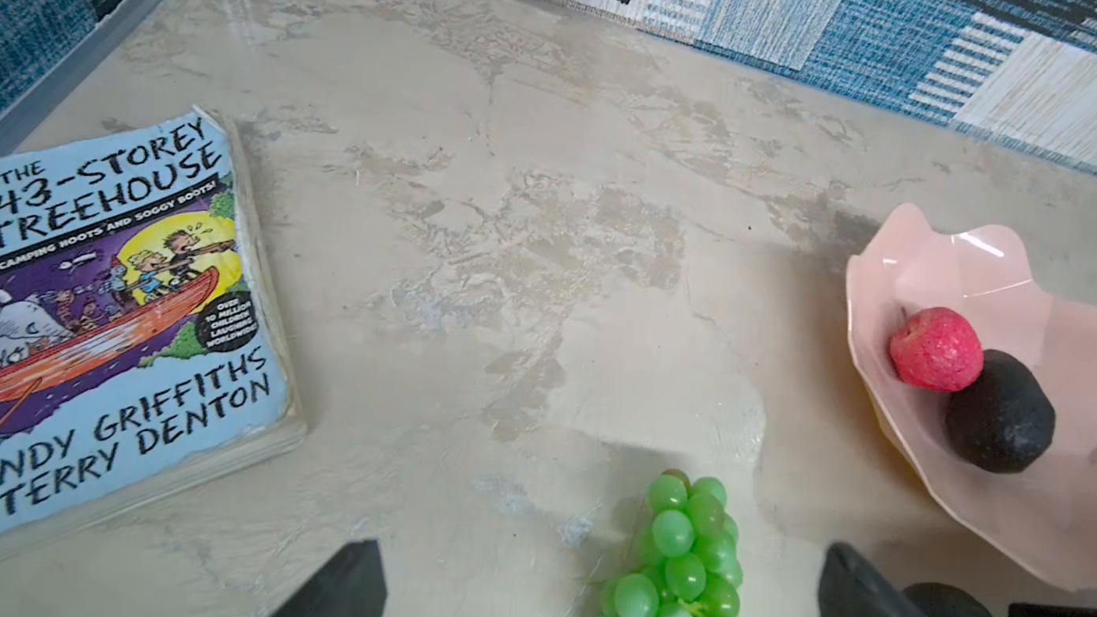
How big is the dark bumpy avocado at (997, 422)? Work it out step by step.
Real span ≈ 6.8 cm
Edges: (967, 460), (1034, 377)
Span in pixels = √((1034 - 967)² + (460 - 377)²) = 107 px
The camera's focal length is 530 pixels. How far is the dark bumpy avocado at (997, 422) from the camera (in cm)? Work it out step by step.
Distance = focal length × real span / span in pixels = 530 × 6.8 / 107 = 33.7 cm
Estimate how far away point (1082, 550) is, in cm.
31.3
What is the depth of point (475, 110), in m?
0.437
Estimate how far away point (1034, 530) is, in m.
0.323
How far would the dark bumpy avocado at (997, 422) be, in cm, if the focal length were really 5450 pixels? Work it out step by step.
Distance = focal length × real span / span in pixels = 5450 × 6.8 / 107 = 346.4 cm
